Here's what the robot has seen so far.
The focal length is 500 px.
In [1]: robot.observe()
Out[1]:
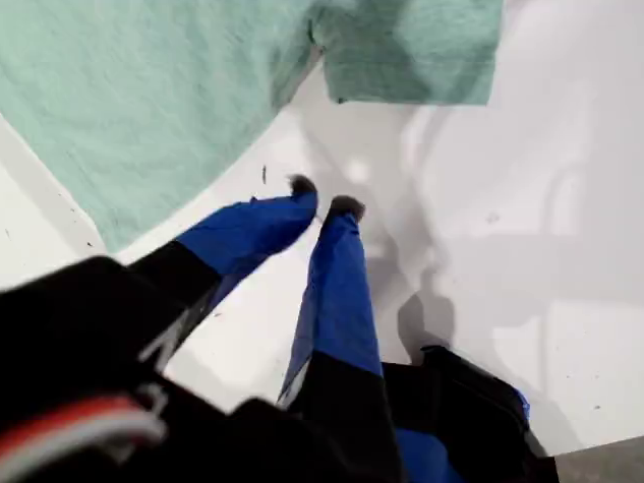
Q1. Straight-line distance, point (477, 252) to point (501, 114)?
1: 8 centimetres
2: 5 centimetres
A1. 1

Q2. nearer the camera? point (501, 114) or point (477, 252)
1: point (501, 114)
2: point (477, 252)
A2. 1

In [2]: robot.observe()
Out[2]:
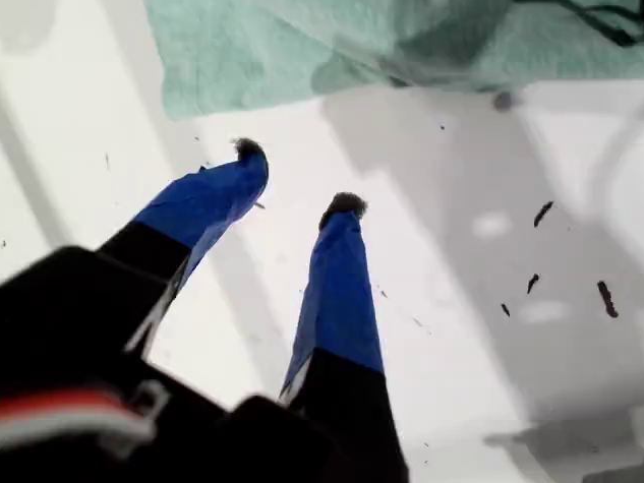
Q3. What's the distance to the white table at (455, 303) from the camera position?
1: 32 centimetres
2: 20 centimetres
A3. 2

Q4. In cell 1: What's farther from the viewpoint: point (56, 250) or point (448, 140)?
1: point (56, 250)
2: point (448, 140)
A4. 1

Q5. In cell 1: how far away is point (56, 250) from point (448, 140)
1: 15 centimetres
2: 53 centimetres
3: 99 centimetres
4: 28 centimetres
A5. 4

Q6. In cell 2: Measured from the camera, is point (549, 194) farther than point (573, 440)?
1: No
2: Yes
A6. 1

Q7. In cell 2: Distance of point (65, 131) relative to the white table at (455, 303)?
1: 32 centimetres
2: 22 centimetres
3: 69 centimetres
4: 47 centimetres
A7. 2

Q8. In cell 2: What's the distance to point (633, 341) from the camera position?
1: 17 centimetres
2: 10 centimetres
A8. 1

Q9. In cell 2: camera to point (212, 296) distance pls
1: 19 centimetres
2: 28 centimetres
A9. 2

